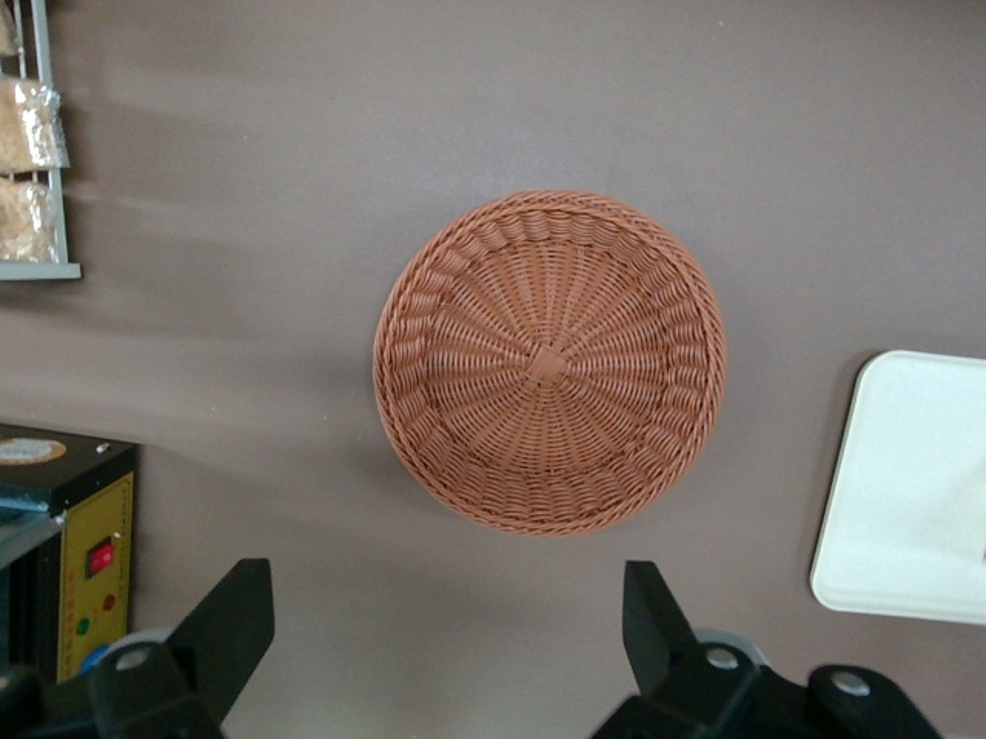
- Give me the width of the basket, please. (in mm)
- Around 290 mm, I'd say.
